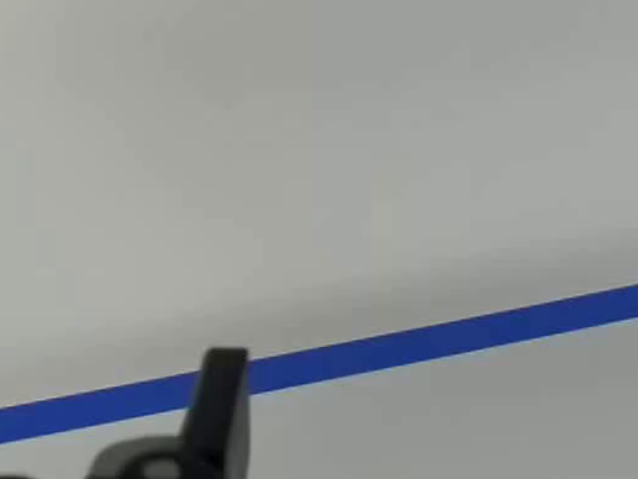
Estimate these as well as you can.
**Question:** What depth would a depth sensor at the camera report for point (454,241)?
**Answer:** It's 57.0 centimetres away.

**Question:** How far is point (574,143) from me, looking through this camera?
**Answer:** 56.4 centimetres, roughly.

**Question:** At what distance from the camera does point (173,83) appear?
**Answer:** The depth is 51.7 centimetres.

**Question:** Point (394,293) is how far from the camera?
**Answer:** Looks like 57.3 centimetres.

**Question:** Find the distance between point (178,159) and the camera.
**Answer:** The camera is 52.9 centimetres from point (178,159).

